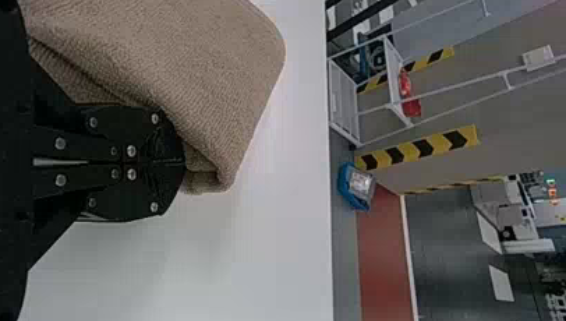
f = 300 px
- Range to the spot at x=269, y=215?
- 0.29 m
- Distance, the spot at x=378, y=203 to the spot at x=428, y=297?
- 1.19 m
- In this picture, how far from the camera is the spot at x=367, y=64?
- 2.45 m
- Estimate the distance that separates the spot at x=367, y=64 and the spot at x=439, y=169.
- 1.00 m
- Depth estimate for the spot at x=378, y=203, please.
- 2.48 m
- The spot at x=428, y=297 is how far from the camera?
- 2.85 m
